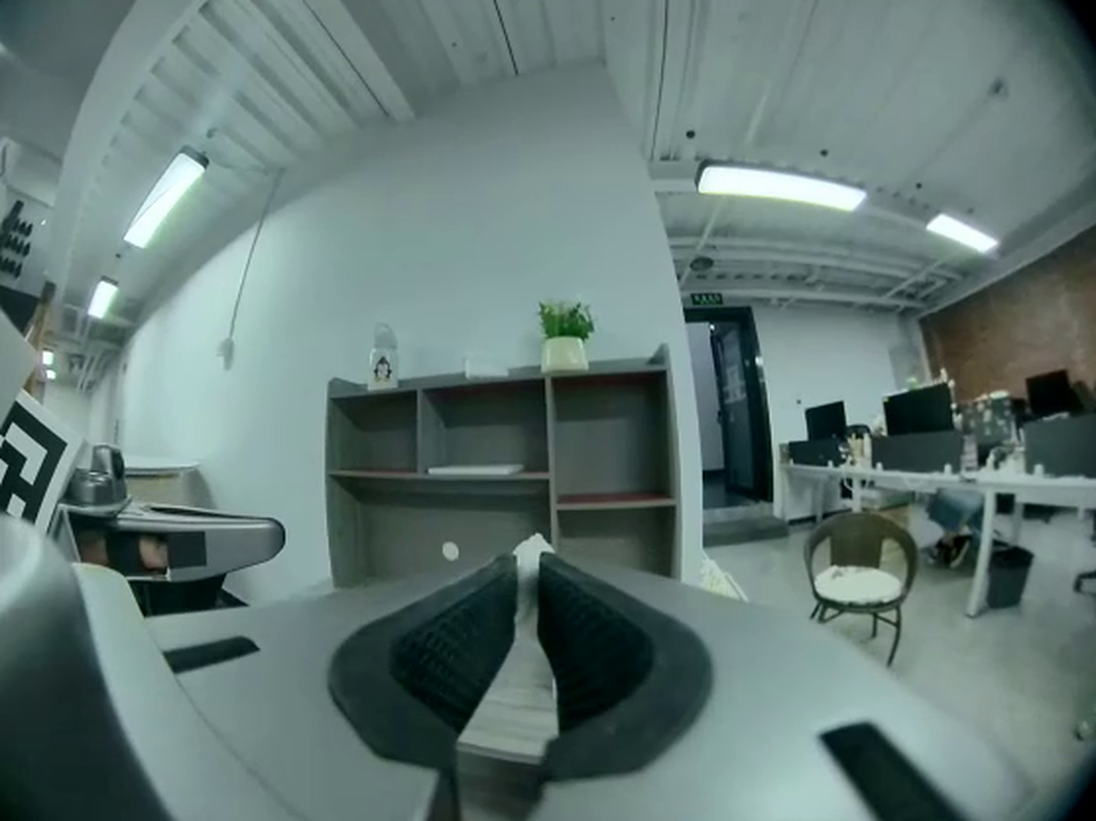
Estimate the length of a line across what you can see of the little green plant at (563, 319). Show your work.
Actual span ≈ 11.6 cm
Endpoints: (539, 318), (592, 322)
Apparent span = √((592 − 539)² + (322 − 318)²) = 53 px
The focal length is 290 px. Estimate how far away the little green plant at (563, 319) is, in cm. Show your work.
Distance from the camera = focal length × actual span / apparent span = 290 × 11.6 / 53 = 63.5 cm
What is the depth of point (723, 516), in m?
2.970
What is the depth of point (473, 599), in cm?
8.1
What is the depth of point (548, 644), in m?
0.096
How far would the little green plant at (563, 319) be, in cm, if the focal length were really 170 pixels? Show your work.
Distance from the camera = focal length × actual span / apparent span = 170 × 11.6 / 53 = 37.2 cm
